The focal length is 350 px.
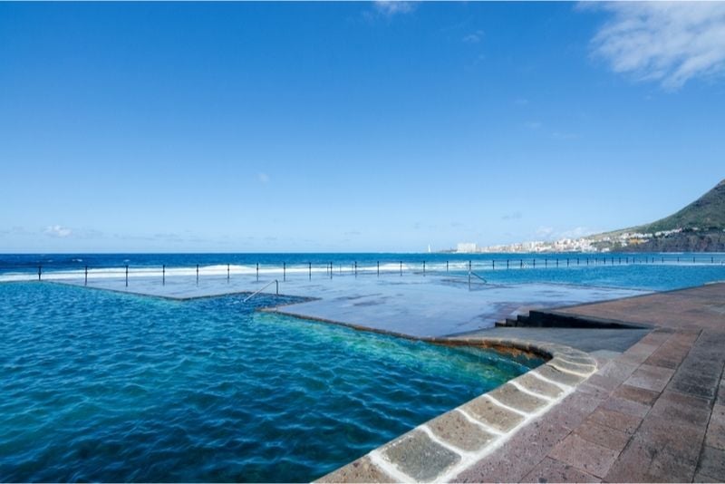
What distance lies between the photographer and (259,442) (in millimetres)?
4035

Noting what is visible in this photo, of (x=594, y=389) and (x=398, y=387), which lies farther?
(x=398, y=387)

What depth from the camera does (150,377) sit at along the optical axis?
243 inches

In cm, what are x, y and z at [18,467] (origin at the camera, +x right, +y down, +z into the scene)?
(-368, 241, 370)

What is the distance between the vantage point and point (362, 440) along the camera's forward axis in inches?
160

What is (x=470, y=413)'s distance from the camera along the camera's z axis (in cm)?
322

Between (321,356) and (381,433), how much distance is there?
337 centimetres

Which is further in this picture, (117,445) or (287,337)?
(287,337)

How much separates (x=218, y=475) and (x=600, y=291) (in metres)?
19.6

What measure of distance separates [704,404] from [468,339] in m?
4.63

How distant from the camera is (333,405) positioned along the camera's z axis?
5000mm

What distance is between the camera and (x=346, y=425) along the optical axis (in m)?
4.43

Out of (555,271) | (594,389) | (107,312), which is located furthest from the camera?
(555,271)

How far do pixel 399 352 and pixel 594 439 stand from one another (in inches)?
199

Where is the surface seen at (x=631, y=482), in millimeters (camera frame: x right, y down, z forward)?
(1731, 1550, 2225)

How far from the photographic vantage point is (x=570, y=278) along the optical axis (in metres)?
28.2

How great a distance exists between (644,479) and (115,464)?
15.8 feet

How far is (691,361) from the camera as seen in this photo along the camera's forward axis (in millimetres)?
4641

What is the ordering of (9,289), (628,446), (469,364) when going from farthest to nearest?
(9,289) → (469,364) → (628,446)

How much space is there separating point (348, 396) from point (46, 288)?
24.5 m

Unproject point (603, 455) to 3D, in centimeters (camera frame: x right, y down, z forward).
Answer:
(176, 156, 253)

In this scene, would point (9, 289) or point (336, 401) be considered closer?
point (336, 401)

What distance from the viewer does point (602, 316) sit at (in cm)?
799
